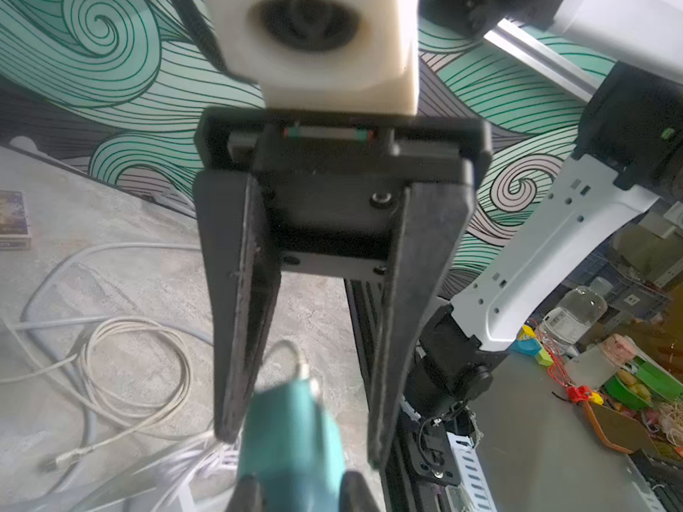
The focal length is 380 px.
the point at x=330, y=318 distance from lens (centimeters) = 59
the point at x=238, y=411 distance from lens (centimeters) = 12
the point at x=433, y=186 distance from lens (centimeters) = 13
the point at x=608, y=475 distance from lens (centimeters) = 63
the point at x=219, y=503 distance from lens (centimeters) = 31
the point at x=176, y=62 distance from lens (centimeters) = 55
